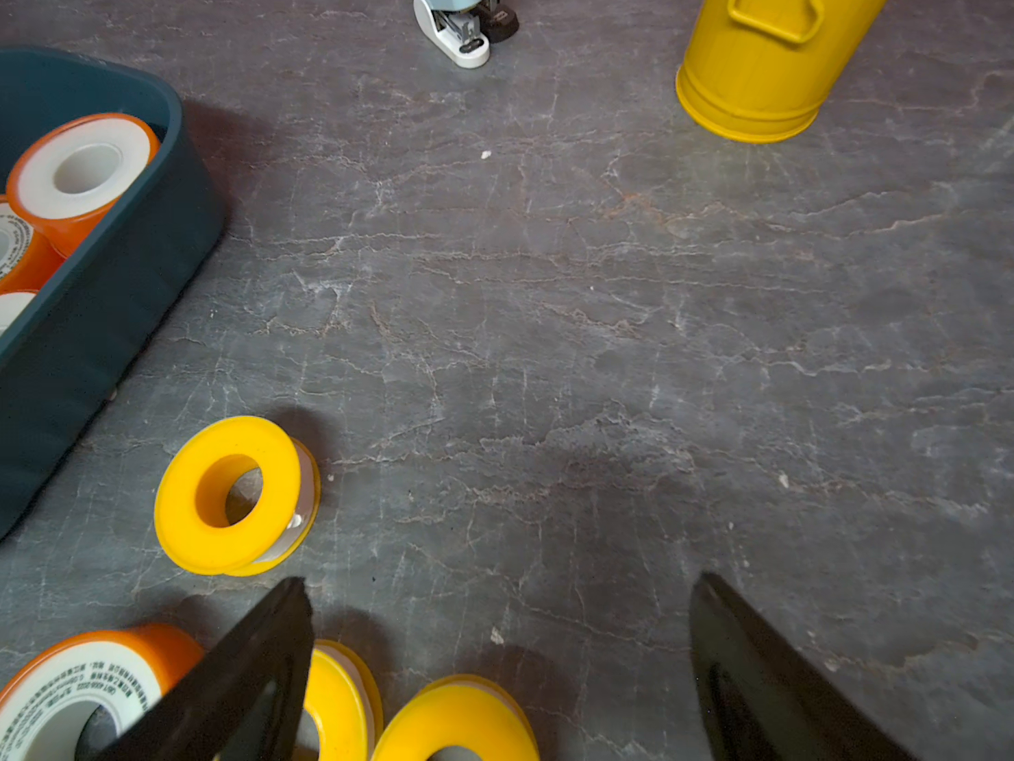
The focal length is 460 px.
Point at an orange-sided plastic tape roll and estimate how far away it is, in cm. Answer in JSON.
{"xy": [79, 168], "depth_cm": 23.4}
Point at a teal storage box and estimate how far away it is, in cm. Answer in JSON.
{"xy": [29, 402], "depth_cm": 18.5}
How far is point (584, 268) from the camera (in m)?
0.26
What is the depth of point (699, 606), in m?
0.09
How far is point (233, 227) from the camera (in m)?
0.28
